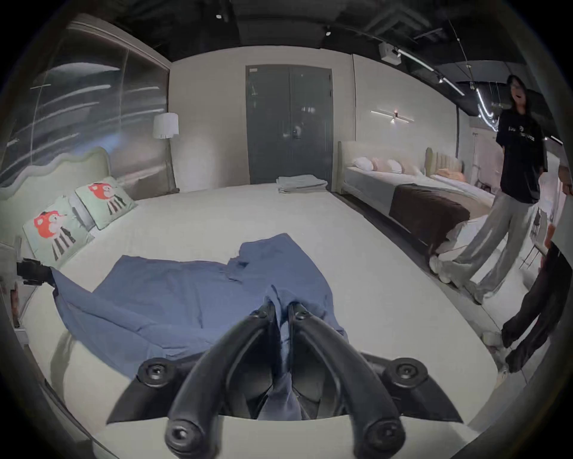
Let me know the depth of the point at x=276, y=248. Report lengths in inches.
About 17.4in

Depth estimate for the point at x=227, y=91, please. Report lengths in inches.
About 78.9in

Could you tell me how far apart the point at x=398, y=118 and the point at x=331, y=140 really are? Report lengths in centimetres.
About 164.0cm

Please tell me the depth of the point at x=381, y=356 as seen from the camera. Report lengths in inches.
About 7.4in

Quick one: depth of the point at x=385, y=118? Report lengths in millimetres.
About 2415mm

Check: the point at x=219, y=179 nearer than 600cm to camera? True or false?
True

